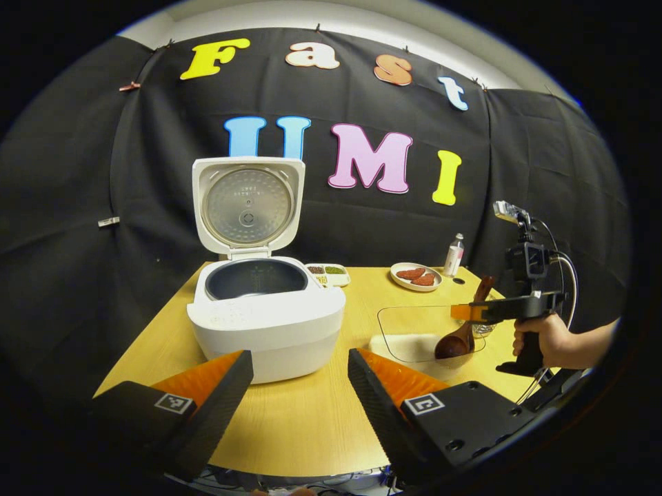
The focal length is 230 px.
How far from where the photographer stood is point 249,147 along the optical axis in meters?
0.67

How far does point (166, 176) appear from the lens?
626mm

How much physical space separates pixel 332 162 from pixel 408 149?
0.33m

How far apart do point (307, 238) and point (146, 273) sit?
2.398 feet

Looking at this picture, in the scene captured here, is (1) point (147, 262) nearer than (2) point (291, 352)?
No

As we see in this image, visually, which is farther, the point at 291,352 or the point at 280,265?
the point at 280,265

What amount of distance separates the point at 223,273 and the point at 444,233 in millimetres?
915

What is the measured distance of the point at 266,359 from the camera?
266mm

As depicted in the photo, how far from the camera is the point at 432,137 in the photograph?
2.522ft

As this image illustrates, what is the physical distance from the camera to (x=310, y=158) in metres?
0.73

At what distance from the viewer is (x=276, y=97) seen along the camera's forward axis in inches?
24.40

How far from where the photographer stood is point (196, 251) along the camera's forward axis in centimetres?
75.5

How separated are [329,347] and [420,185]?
790mm

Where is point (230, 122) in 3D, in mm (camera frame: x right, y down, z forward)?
(-344, -531, 620)

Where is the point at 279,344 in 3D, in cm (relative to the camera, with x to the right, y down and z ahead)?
(-6.5, 14.5, 26.1)

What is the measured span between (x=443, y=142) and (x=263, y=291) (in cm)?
97.8

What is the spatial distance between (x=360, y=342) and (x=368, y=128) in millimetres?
799

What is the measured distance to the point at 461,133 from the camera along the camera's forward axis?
78.8cm

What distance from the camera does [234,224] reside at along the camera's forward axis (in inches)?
18.06

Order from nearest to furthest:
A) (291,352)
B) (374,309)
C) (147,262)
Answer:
(291,352) < (374,309) < (147,262)

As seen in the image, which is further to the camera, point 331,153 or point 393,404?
point 331,153

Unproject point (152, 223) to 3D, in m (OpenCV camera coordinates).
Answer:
(-0.704, -0.120, 0.664)

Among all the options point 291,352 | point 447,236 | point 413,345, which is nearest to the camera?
point 291,352
